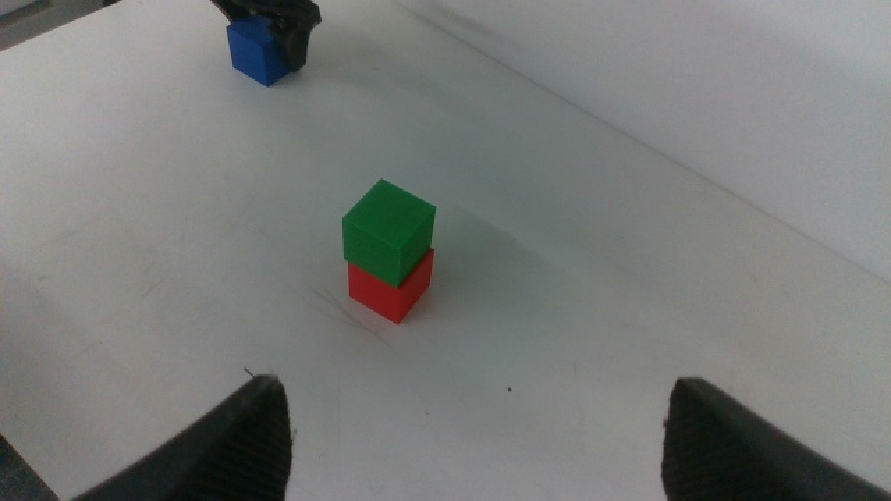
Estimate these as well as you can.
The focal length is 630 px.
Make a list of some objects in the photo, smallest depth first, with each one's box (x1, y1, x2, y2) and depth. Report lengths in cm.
- green cube: [342, 180, 436, 287]; 44.5 cm
- red cube: [348, 249, 434, 324]; 49.8 cm

